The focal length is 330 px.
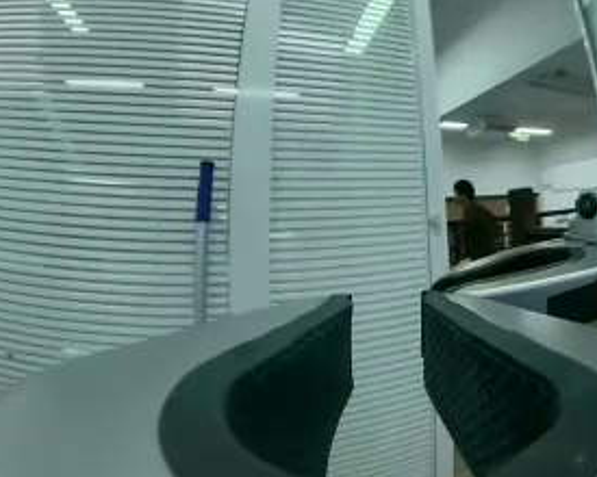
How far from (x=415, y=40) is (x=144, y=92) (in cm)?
75.1

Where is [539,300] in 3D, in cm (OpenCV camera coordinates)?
(11.0, 3.7, 13.4)

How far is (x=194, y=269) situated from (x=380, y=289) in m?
0.443

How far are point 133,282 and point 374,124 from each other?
2.278ft

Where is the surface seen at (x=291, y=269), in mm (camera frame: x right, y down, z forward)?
(-16, 74, 800)

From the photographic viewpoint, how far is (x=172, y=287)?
2.560 ft

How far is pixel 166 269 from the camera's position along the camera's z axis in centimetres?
77.7

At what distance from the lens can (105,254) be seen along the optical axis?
2.494 feet

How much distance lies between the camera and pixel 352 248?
32.03 inches

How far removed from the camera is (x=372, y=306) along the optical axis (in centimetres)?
83.0

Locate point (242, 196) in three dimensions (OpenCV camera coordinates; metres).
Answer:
(-0.130, -0.093, 0.763)

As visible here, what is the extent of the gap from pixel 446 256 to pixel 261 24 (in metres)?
0.793

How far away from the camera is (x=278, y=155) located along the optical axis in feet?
2.546

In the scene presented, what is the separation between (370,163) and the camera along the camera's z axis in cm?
80.2

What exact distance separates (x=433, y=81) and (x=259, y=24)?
0.511 metres

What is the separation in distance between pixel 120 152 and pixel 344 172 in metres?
0.537

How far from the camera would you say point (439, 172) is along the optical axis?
0.812 metres

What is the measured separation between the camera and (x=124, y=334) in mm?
776
